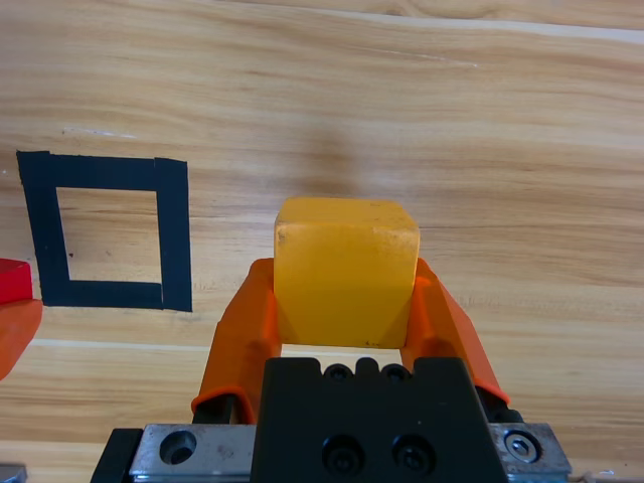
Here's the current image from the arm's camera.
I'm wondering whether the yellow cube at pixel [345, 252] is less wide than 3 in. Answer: Yes
